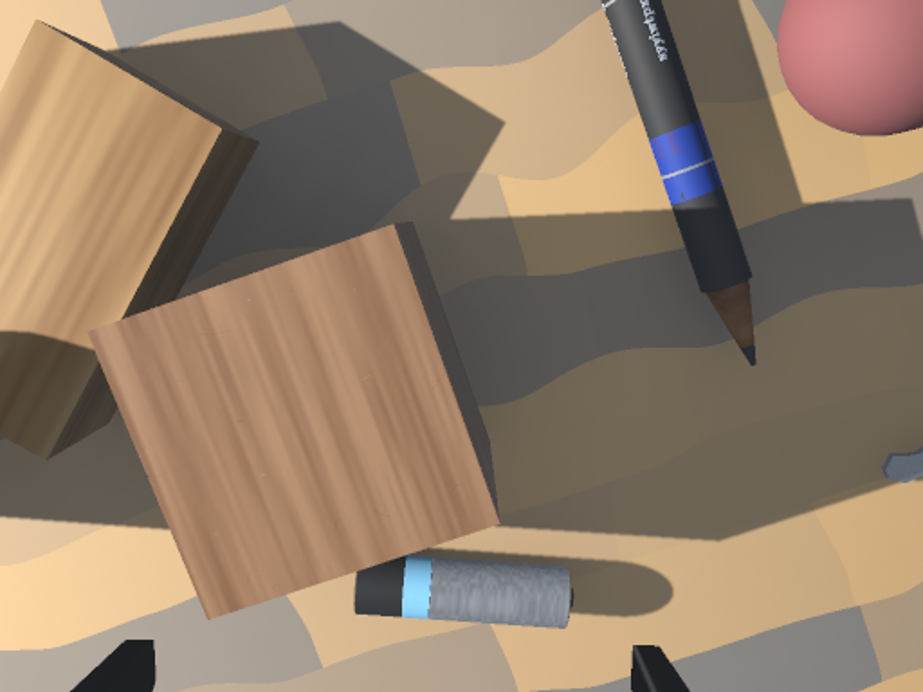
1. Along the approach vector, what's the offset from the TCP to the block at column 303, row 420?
2.5cm
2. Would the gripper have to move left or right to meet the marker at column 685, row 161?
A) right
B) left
A
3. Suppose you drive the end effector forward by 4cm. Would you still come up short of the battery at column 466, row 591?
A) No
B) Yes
B
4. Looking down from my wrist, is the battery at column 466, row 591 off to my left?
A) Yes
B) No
B
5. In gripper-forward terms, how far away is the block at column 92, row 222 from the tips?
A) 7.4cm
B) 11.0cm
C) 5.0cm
C
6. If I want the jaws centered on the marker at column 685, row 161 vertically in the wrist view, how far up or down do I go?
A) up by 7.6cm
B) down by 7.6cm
A
